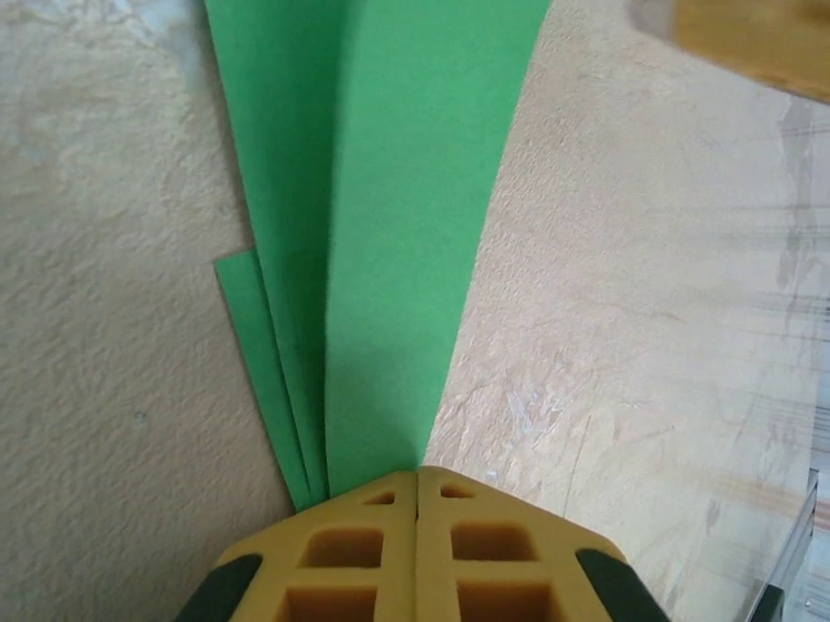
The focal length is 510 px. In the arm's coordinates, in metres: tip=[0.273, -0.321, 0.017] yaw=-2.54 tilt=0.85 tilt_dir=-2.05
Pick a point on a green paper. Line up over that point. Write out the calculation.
Green paper: pixel (436, 65)
Spot straight below the gripper: (402, 486)
Error right in the image ≈ 0.002 m
Error up in the image ≈ 0.077 m
Image right, in the arm's axes = (cos(yaw), sin(yaw)) = (cos(-2.54), sin(-2.54)) = (-0.824, -0.566)
Image up, in the arm's axes = (-sin(yaw), cos(yaw)) = (0.566, -0.824)
Move = error right × image right + error up × image up = 0.002 × (-0.824, -0.566) + 0.077 × (0.566, -0.824) = (0.042, -0.065) m
Target = tip + move = (0.273, -0.321) + (0.042, -0.065) = (0.315, -0.386) m
Distance to move = √(0.042² + (-0.065)²) = 0.077 m
Lined up already (within 0.02 m)? 0.077 ≥ 0.02, so no
